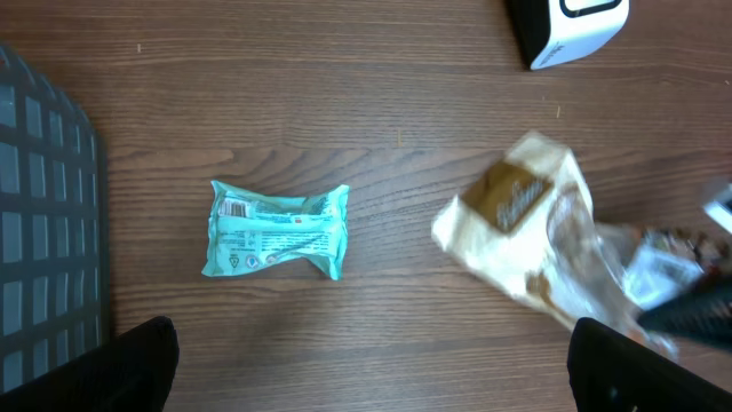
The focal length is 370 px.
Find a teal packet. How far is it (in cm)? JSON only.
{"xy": [268, 230], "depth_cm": 31.9}
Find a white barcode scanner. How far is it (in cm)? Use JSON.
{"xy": [565, 28], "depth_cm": 34.7}
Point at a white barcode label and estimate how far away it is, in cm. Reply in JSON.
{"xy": [232, 207], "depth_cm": 32.1}
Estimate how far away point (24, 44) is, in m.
0.329
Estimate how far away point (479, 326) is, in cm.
37.5
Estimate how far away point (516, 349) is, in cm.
37.9
